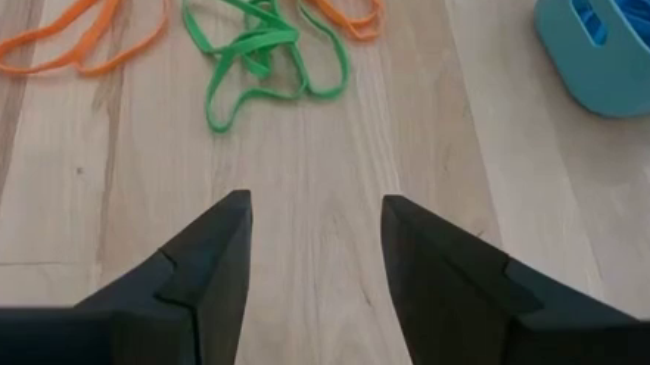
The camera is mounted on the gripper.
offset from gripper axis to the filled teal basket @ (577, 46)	0.152 metres to the right / 0.008 metres up
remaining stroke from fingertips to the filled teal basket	0.159 metres
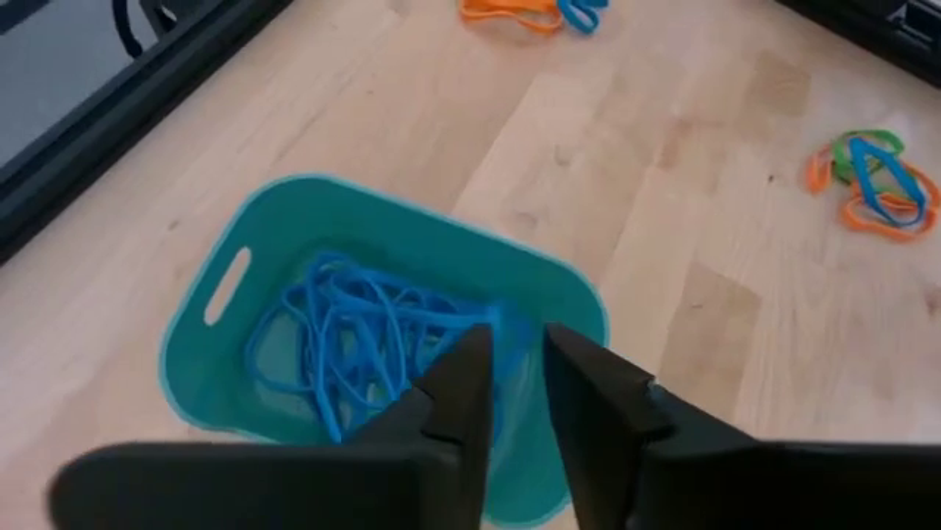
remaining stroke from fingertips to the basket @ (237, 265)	0.091 metres
